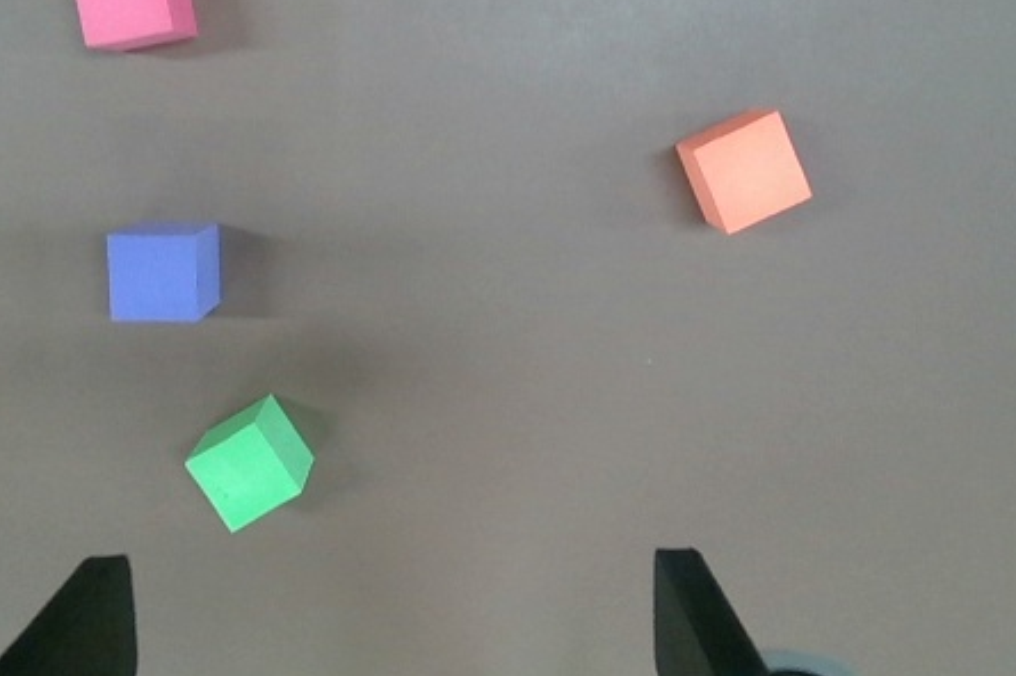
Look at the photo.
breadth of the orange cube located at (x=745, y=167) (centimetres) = 6.6
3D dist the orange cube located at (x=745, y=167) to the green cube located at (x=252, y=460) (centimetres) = 38.5
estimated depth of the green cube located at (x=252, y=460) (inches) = 24.0
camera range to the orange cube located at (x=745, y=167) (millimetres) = 573
